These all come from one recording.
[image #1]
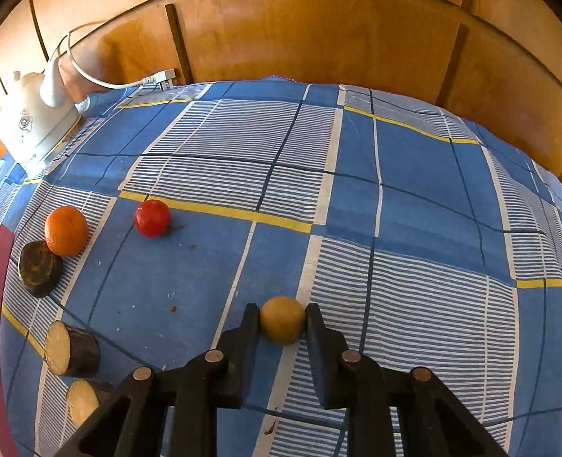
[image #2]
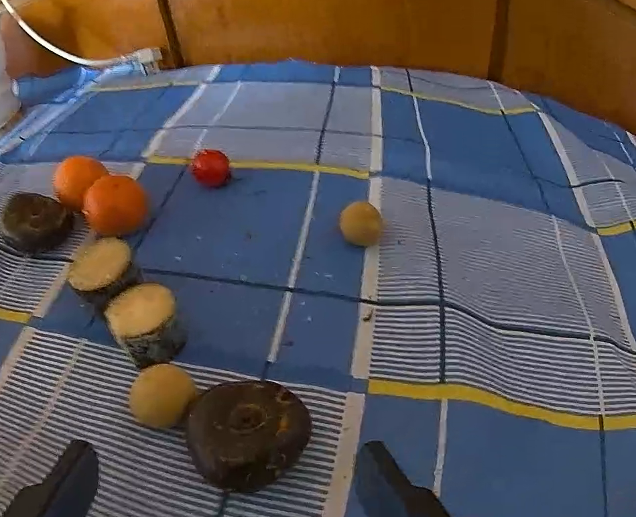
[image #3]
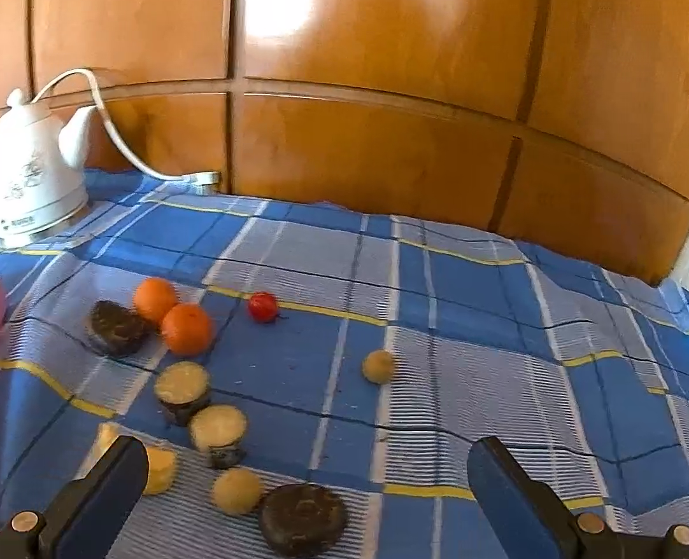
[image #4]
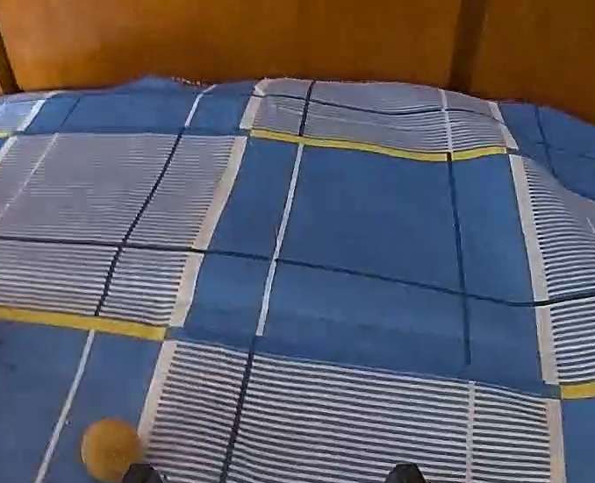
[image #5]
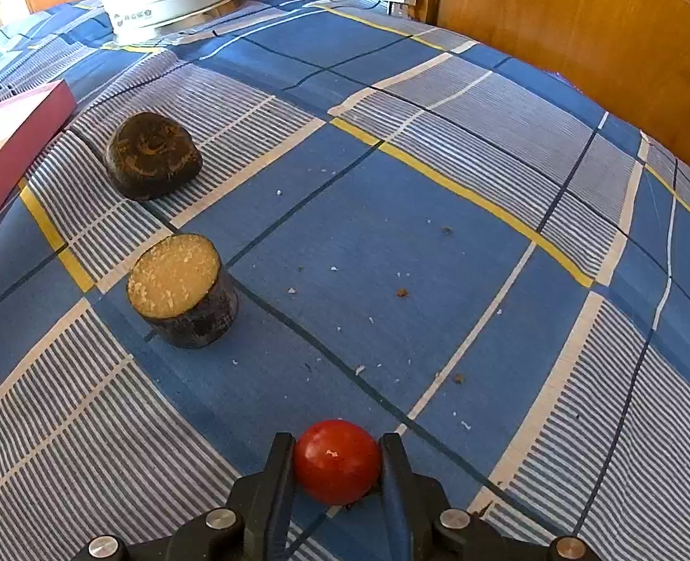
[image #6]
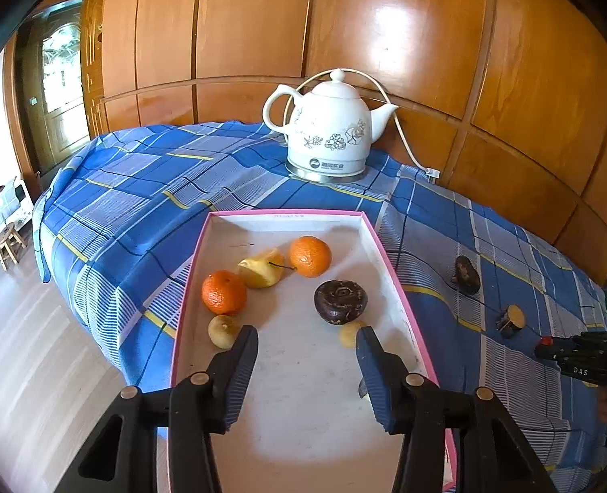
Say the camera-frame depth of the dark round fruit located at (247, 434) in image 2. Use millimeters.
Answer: 129
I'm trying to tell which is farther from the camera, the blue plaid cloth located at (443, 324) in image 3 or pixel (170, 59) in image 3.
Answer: pixel (170, 59) in image 3
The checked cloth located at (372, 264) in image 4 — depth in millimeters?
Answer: 264
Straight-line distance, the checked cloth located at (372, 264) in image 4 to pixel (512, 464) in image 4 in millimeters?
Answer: 117
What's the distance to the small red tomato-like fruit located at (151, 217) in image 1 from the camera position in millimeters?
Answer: 138
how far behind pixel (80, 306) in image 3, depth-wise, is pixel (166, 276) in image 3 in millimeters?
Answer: 63
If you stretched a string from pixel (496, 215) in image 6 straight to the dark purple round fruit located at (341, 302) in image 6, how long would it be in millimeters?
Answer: 490
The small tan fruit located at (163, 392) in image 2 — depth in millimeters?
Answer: 142
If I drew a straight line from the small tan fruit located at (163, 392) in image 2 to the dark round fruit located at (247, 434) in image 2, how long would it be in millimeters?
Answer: 39
